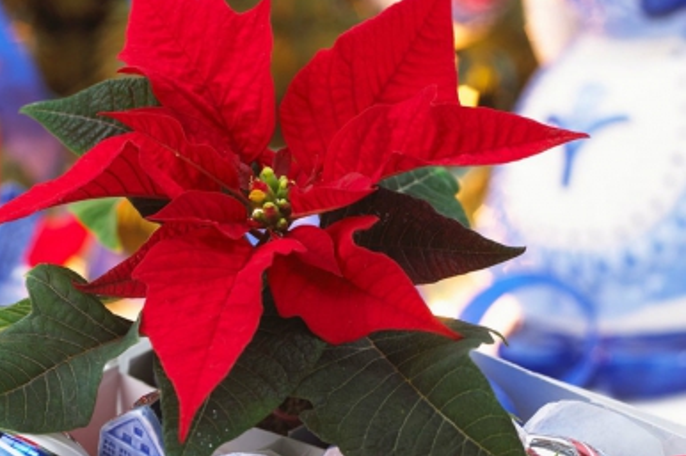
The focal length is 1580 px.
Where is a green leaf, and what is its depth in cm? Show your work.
Pixel: (413, 408)
Edge pixels: (310, 375), (521, 444)
Span in pixels = √((521 − 310)² + (444 − 375)²) = 222 px
Physical span ≈ 8.4 cm
Distance = focal length × physical span / span in pixels = 1580 × 8.4 / 222 = 59.8 cm
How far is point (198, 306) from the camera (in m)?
0.561
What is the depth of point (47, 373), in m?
0.599
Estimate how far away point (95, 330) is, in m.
0.617
